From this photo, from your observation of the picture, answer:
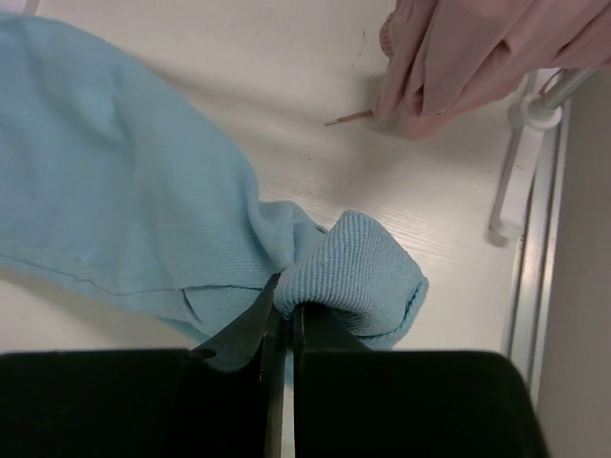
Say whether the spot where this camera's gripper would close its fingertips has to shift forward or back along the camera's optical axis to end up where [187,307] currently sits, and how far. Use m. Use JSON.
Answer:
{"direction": "forward", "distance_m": 0.159}

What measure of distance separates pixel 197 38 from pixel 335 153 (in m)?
0.245

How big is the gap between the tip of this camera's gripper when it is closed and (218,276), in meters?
0.146

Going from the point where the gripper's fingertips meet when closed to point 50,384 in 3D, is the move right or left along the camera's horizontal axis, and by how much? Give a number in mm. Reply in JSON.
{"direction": "left", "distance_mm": 17}

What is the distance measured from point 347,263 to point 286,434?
5.6cm

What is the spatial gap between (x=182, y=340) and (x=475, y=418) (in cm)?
42.2

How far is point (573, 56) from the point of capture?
0.348 meters

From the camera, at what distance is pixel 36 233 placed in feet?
1.092

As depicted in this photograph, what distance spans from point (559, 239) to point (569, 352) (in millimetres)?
147

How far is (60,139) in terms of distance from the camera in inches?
13.61

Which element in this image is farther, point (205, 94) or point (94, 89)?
point (205, 94)

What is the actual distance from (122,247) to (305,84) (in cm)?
31.8

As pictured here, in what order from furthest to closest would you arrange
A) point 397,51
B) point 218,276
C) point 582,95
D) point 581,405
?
point 582,95
point 581,405
point 397,51
point 218,276

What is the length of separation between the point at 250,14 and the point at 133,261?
1.284ft

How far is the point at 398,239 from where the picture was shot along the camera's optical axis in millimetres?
465

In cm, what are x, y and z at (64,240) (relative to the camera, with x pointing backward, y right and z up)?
(-33.1, -21.5, -0.8)

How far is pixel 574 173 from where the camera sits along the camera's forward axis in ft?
1.685

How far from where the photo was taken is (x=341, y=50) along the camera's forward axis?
52.0cm

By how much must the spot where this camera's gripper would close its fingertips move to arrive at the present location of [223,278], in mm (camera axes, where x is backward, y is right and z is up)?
(-129, -56, -15)

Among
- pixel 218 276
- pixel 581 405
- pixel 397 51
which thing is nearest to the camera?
pixel 218 276

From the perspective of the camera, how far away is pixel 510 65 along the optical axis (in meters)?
0.272

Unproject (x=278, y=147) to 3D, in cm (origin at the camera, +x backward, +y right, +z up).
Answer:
(-47.8, -3.7, 10.7)

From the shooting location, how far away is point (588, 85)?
1.759ft

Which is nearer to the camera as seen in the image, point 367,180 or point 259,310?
point 259,310

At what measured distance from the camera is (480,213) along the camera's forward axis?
48.2cm

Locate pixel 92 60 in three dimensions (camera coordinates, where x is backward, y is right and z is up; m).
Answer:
(-0.337, -0.194, 0.155)

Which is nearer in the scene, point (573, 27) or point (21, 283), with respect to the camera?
point (573, 27)
